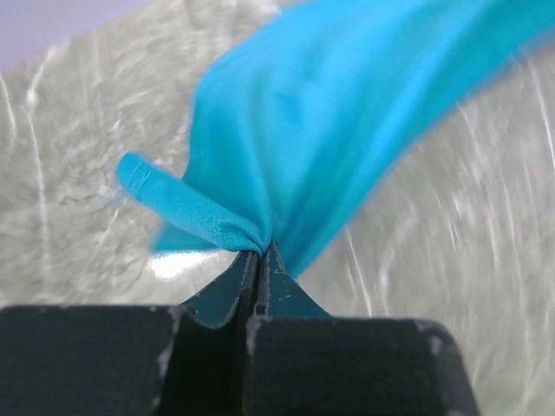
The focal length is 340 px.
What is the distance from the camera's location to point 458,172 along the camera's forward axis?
43.3cm

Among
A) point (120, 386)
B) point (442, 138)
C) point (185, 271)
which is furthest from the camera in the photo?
point (442, 138)

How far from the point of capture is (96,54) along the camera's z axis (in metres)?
0.410

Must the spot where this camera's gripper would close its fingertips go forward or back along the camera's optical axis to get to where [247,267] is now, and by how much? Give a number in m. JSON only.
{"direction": "back", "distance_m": 0.039}

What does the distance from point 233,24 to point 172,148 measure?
0.581 ft

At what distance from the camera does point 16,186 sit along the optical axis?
1.274ft

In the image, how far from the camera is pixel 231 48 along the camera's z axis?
0.423m

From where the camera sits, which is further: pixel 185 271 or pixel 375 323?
pixel 185 271

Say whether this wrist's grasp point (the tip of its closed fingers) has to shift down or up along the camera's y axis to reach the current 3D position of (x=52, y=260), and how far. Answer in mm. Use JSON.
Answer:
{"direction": "down", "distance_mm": 40}

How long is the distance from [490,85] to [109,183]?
50.2 cm

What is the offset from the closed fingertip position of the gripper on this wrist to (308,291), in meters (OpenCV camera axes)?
(0.044, 0.080, 0.256)

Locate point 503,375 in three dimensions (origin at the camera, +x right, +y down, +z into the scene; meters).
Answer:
(0.281, 0.205, 0.416)

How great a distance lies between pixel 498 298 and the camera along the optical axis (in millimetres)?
423

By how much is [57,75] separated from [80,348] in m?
0.478

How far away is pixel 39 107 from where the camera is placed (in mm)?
398

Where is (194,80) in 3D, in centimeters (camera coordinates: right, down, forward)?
(-10.1, -16.0, 41.6)

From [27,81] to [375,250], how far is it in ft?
1.531

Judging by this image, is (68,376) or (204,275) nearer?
(68,376)

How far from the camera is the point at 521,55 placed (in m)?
0.452

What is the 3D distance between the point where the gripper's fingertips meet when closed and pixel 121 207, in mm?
303

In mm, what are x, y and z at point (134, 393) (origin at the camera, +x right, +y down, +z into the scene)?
(-12, 16, 29)

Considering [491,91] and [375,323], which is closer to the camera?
[375,323]

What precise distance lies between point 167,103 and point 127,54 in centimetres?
8.0

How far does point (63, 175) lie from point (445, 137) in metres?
0.472

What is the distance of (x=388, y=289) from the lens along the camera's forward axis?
0.413 m

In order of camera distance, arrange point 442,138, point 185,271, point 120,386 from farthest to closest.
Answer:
point 442,138 → point 185,271 → point 120,386

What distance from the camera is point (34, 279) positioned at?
15.02 inches
